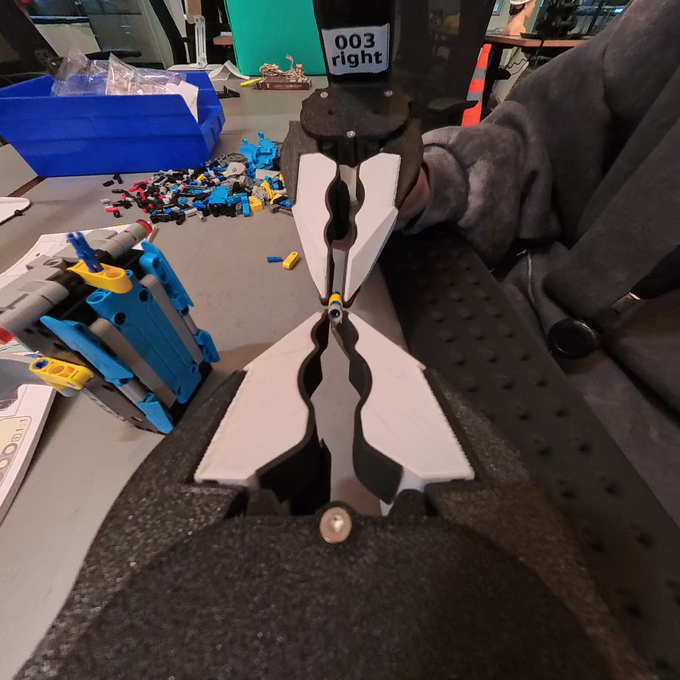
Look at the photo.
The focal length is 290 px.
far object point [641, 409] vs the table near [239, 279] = the table near [239, 279]
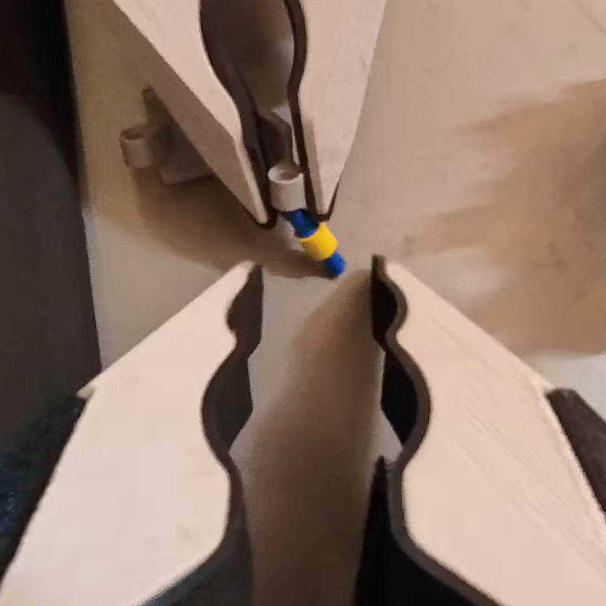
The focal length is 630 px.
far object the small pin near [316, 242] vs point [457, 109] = point [457, 109]
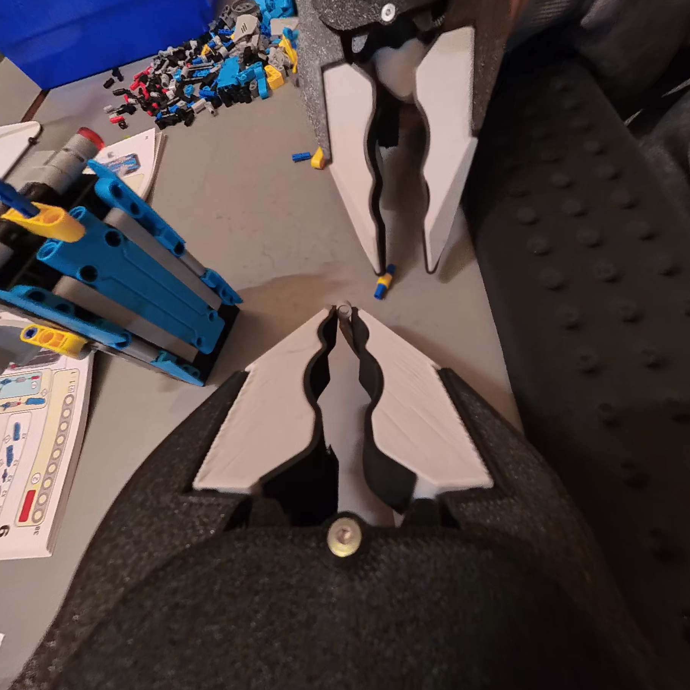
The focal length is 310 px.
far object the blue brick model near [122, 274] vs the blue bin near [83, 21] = the blue bin
